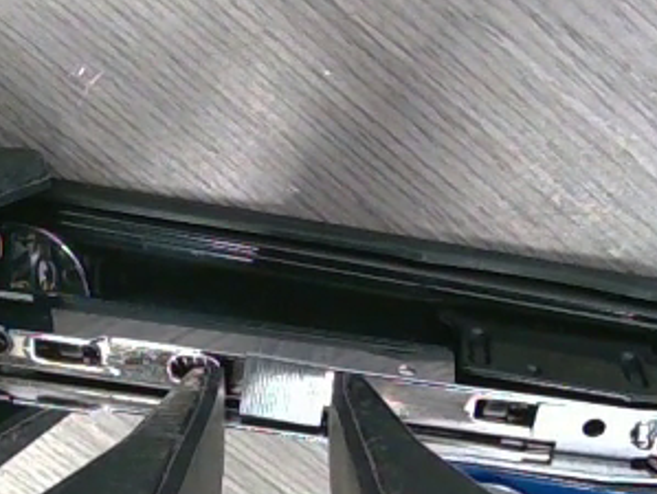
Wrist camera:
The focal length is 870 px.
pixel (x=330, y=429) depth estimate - 14.2 cm
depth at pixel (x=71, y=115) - 16.7 cm
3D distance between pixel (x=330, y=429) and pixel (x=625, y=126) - 7.5 cm
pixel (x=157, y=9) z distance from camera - 15.8 cm
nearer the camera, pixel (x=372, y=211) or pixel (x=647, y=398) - pixel (x=647, y=398)
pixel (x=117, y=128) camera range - 16.8 cm
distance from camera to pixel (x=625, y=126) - 15.8 cm
